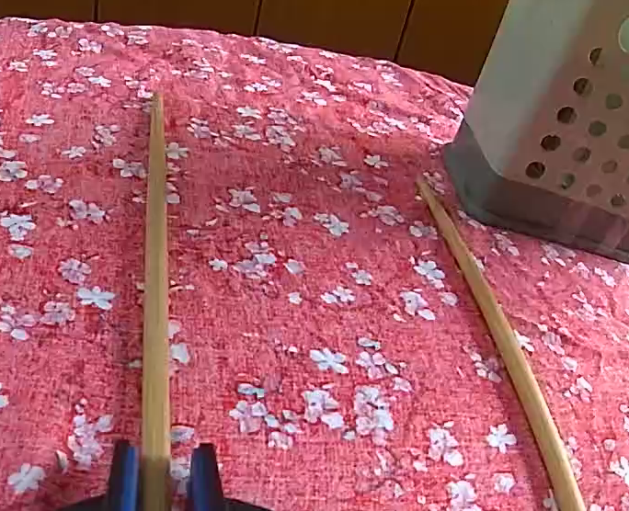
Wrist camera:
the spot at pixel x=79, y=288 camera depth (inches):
5.9
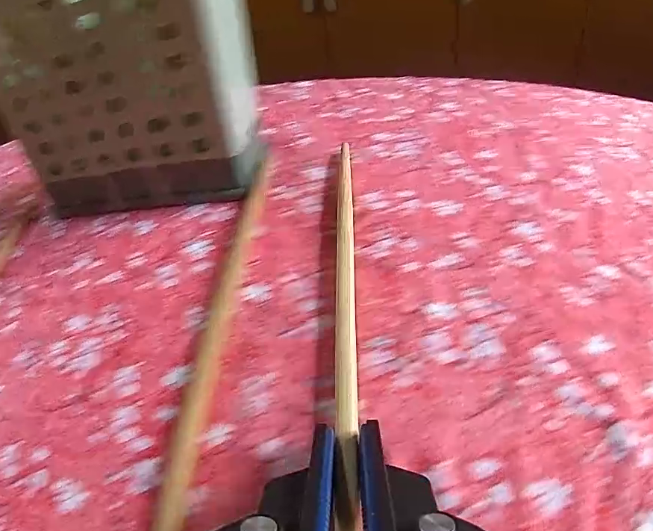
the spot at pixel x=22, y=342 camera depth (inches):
6.5
